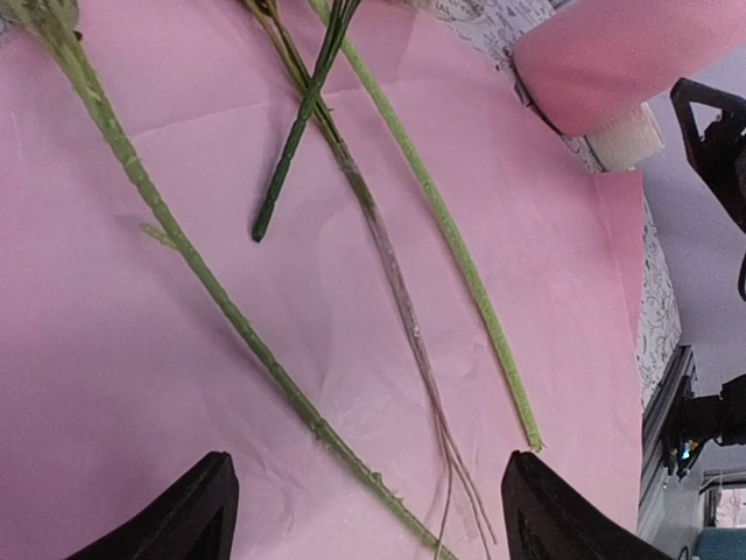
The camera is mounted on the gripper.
Q: Which side edge of the image, left or right, would the paper located at (128, 378) reach first if pushed sideways along the shortest route out?
A: left
Q: Does the left side of the frame lie nearer to the paper located at (128, 378) than the right side does?
A: yes
